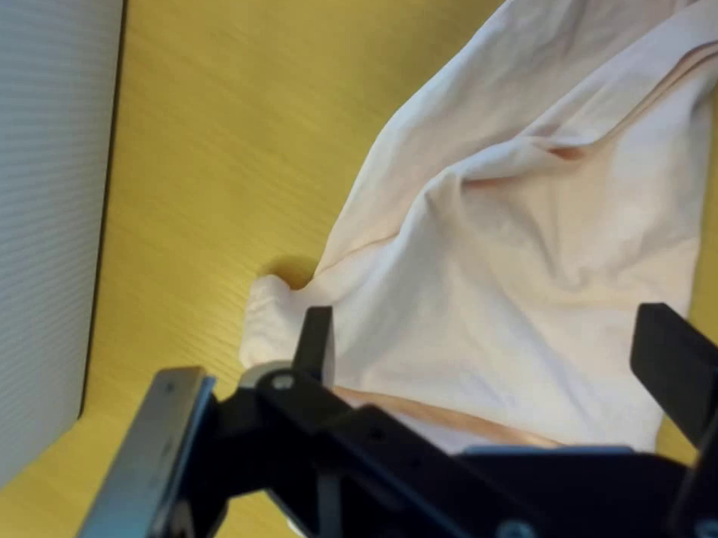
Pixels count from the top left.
Which of the spot at pixel (48, 390) or the white bin @ (1, 186) is the shorter distance from the camera?
A. the spot at pixel (48, 390)
B. the white bin @ (1, 186)
Answer: B
Which of the spot at pixel (675, 91) or the spot at pixel (444, 329) is the shorter distance from the camera?
A. the spot at pixel (675, 91)
B. the spot at pixel (444, 329)
Answer: A
What's the depth to the spot at pixel (630, 264)?
A. 29 cm
B. 15 cm
Answer: A
Give me the range from the camera to the spot at pixel (432, 45).
A. 13 cm
B. 29 cm
Answer: B
At what distance from the camera does the spot at pixel (51, 111) appear?
A. 29 cm
B. 63 cm
Answer: A
What is the distance between the spot at pixel (631, 298) and the white bin @ (1, 186), measured point to point?
A. 49 cm
B. 20 cm
C. 32 cm
D. 13 cm
Answer: C
How far off is the spot at pixel (631, 298) from whoever took this picture?
A. 29 cm
B. 42 cm
C. 21 cm
Answer: A
I need the actual distance from the spot at pixel (48, 390) to the spot at pixel (675, 91), not the on-screen one.
A. 25 cm
B. 39 cm
Answer: B
